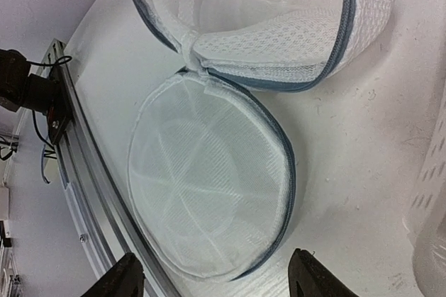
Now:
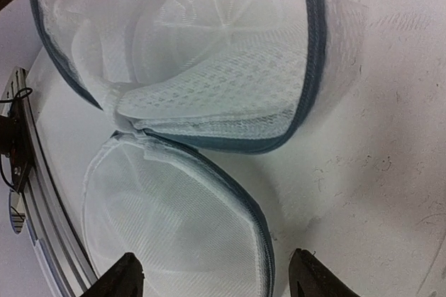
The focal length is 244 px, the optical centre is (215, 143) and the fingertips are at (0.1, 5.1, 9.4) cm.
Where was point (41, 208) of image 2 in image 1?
[77, 154]
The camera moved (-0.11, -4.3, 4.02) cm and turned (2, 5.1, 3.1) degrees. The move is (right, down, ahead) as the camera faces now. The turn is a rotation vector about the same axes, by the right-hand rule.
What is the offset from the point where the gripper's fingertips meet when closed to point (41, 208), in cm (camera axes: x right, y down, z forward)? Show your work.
Same point in image 1: (77, 154)
Lens distortion: too large to triangulate
Depth ≈ 24.1 cm
Right of the camera ≈ -21.5 cm
Down from the camera ≈ 8.0 cm
Offset = (right, down, depth) - fingertips = (-21.5, 8.0, 24.1) - (0.1, 5.1, 9.4) = (-21.6, 2.9, 14.7) cm
Would the fingertips close on that exact spot? no
